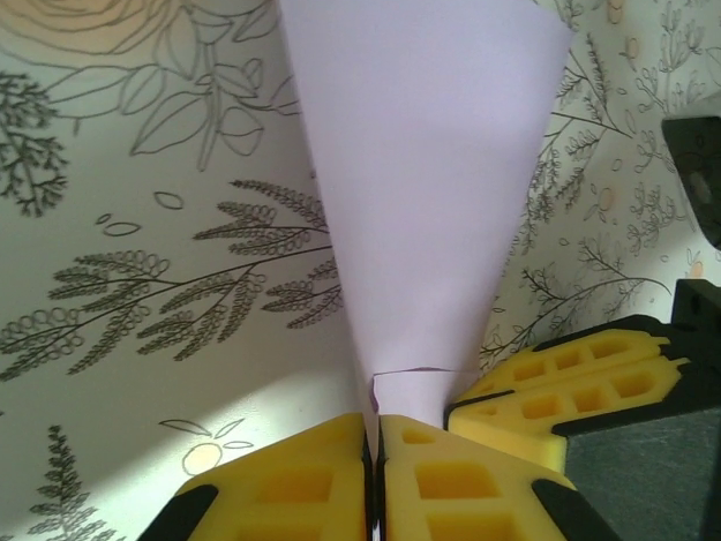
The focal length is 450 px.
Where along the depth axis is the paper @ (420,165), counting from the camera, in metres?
0.118 m
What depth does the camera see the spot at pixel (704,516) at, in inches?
4.0 in
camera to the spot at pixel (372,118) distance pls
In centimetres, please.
10.9 cm
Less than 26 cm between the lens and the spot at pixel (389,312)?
yes
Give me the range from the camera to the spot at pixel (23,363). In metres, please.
0.081 m
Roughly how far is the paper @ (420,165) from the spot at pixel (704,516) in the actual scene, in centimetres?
10.7 cm
